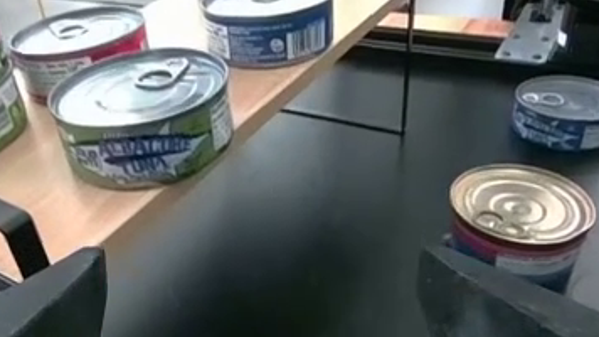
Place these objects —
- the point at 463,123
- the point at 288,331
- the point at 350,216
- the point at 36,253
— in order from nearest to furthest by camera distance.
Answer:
the point at 36,253 < the point at 288,331 < the point at 350,216 < the point at 463,123

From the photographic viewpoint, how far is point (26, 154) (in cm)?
27.0

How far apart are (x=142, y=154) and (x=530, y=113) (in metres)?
0.399

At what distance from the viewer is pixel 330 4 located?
0.340m

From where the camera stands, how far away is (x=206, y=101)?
0.764ft

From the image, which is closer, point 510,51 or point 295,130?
point 295,130

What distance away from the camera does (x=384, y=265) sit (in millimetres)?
407

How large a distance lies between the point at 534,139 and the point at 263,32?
0.306 metres

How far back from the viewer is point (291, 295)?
0.384 metres

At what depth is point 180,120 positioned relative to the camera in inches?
8.93

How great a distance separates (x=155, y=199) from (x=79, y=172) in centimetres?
4.2

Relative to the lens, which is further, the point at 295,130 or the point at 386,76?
the point at 386,76

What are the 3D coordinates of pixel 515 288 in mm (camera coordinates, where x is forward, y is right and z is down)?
(89, 32, 18)

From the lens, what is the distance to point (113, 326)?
362mm

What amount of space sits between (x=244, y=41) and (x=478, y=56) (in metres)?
0.407

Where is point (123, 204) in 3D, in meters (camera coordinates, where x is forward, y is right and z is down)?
(0.228, -0.076, 0.016)

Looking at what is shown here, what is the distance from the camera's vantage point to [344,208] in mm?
465
